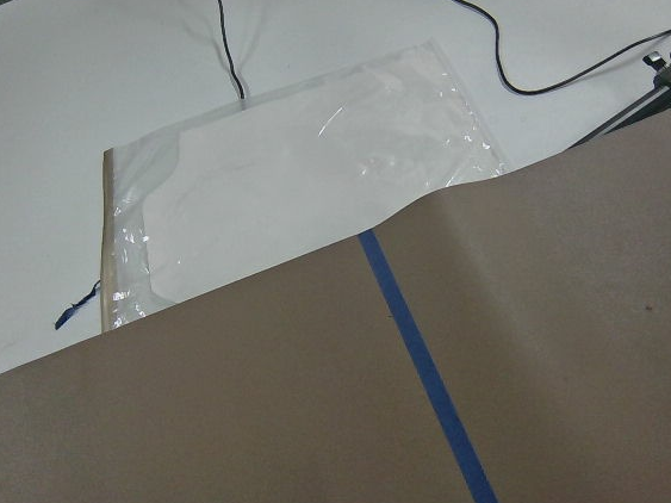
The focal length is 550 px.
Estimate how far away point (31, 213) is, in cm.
57.0
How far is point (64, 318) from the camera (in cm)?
49.6
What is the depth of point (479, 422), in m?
0.282
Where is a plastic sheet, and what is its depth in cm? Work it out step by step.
Location: (259, 181)
Edges: (104, 241), (466, 101)
Span in the image = √((466 - 104)² + (241 - 101)²) = 388 px
Physical span ≈ 37.5 cm
Distance from the camera = focal length · physical span / span in the image = 550 · 37.5 / 388 = 53.2 cm
